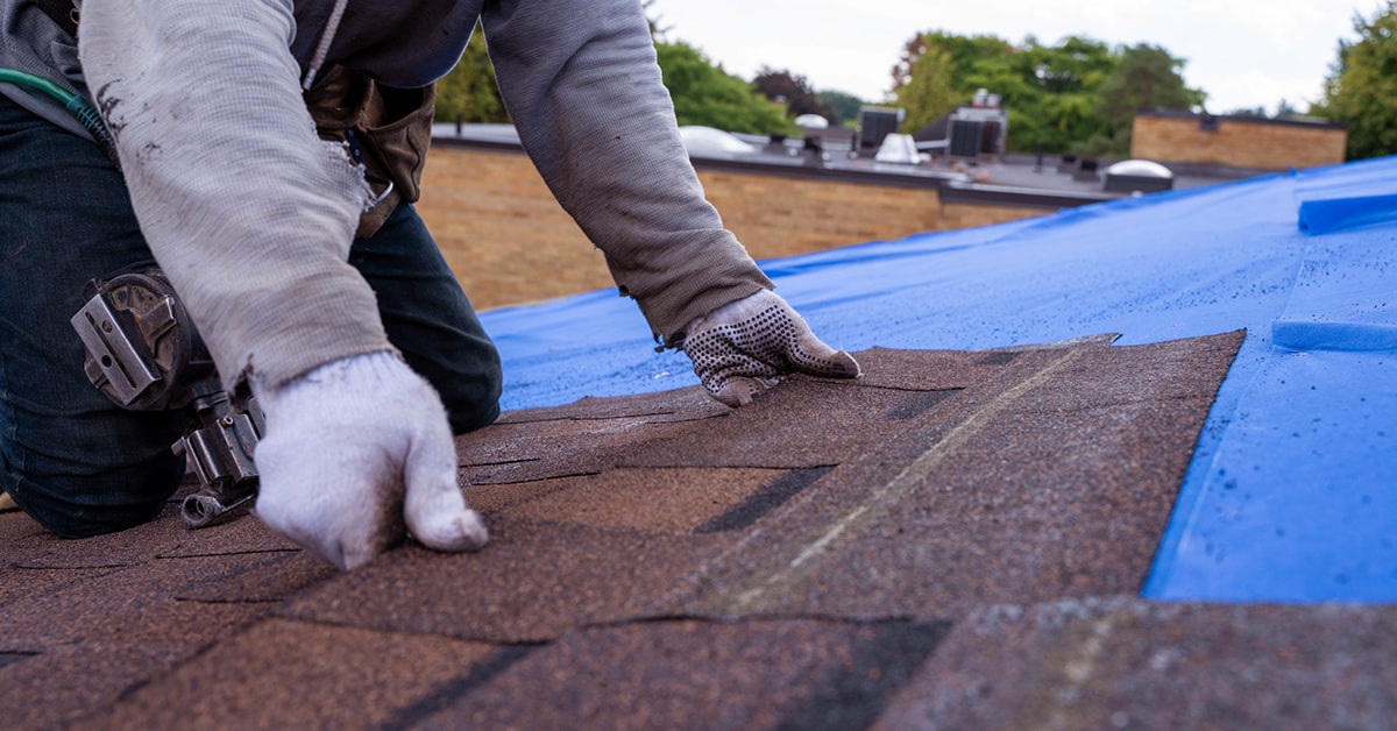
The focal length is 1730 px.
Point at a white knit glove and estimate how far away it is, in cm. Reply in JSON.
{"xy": [362, 463], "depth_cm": 119.5}
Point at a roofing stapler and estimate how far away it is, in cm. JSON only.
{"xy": [172, 380], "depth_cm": 140.9}
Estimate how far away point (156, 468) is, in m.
1.485
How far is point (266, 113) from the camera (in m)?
1.241
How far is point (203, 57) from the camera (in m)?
1.242
